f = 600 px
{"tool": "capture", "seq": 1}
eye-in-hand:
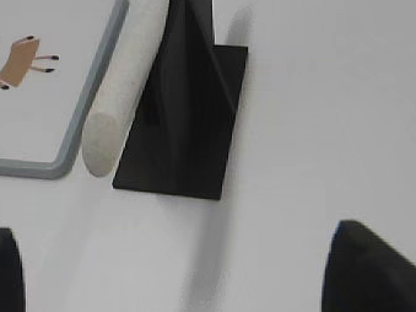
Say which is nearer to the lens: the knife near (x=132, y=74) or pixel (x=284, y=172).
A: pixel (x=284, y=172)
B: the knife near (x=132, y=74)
B

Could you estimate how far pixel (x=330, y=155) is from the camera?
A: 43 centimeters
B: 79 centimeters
A

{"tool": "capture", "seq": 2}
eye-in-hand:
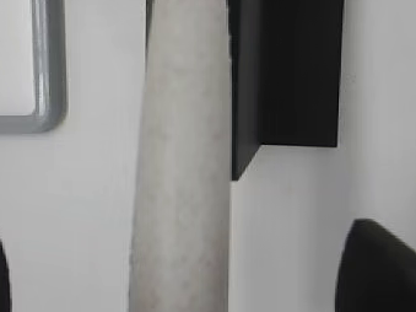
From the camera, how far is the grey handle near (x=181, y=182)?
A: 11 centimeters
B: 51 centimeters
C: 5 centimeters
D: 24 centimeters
A

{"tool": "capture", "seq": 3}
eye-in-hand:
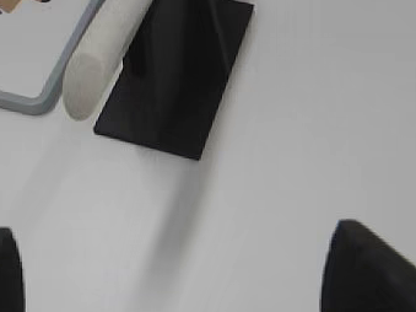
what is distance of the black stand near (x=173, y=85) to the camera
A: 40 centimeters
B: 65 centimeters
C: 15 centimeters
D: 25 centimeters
A

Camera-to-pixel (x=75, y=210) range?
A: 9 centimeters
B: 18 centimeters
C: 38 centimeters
C

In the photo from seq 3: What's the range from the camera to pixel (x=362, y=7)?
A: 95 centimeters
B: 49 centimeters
B

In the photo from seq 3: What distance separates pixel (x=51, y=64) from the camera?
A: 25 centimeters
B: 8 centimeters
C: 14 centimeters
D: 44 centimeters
D

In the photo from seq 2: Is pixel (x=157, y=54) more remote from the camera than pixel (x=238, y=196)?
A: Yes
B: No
B

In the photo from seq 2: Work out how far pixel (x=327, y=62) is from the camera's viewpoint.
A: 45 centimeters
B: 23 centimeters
B

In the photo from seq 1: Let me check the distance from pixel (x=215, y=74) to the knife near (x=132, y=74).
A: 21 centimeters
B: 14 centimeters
B

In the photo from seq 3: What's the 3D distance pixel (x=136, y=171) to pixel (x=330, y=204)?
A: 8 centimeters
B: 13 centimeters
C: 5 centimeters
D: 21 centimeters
B

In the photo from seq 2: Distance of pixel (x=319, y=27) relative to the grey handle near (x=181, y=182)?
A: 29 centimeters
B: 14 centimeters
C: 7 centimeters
B

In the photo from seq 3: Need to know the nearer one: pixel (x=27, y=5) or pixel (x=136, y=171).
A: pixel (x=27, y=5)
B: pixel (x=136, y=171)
B

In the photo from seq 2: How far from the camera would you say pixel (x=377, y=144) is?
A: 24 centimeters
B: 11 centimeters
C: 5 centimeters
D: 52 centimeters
A

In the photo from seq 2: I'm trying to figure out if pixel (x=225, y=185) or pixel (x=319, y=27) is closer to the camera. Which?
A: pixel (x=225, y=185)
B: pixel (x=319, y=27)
A

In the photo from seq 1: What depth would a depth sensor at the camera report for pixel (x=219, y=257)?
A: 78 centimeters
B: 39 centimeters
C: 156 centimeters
B

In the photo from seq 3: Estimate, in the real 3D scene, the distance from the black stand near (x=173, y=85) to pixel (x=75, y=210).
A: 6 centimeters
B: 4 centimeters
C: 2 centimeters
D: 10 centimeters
D

